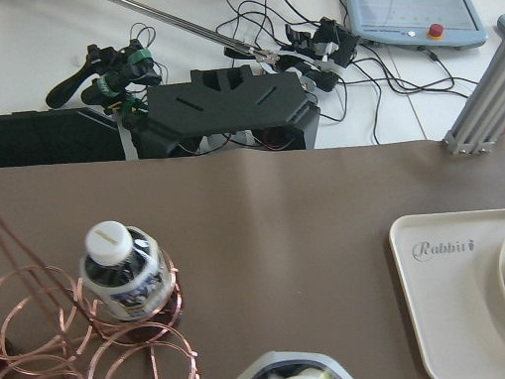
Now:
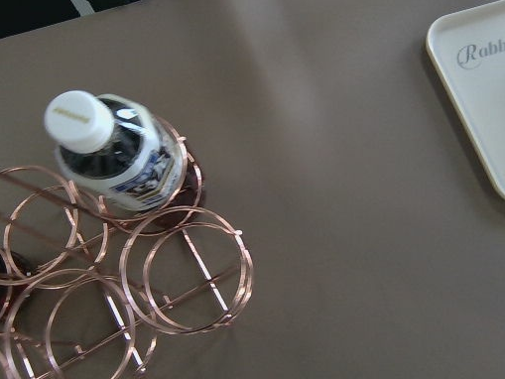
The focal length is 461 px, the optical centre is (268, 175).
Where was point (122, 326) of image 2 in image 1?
out of view
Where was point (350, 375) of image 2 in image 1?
out of view
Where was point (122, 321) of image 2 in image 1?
out of view
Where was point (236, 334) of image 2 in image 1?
out of view
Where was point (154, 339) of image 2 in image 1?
out of view
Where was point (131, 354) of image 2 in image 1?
out of view
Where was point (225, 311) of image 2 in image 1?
out of view
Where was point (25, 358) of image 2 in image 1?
out of view
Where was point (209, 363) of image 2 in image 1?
out of view
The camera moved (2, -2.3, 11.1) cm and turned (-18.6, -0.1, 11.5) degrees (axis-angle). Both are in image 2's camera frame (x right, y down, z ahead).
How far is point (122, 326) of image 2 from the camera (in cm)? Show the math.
Match in image 1: out of view, so can't triangulate
Estimated depth ≈ 41.1 cm
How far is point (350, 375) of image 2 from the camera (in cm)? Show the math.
Match in image 1: out of view, so can't triangulate
Estimated depth ≈ 39.4 cm
